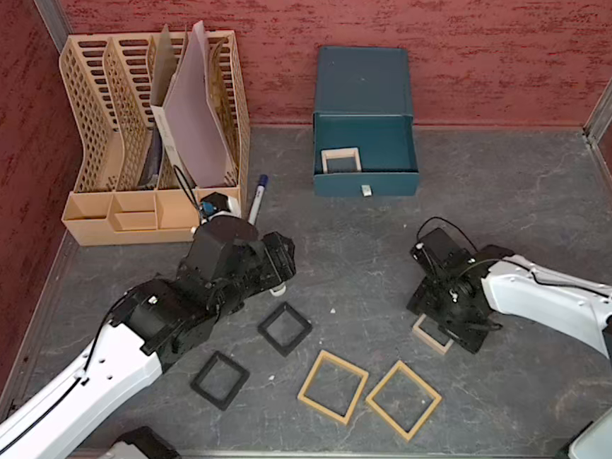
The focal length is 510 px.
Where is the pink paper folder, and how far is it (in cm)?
(194, 107), 85.4 cm
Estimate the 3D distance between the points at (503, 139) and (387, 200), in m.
0.342
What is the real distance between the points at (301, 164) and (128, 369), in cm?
72.5
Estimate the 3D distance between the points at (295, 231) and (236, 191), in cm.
15.6
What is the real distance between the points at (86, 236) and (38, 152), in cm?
18.8
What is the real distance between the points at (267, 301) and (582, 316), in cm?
57.6
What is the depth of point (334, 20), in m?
1.037
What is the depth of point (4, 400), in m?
0.886
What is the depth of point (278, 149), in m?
1.201
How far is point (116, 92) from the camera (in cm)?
103.5
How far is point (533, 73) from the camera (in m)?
1.152
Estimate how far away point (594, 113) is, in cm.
122.9
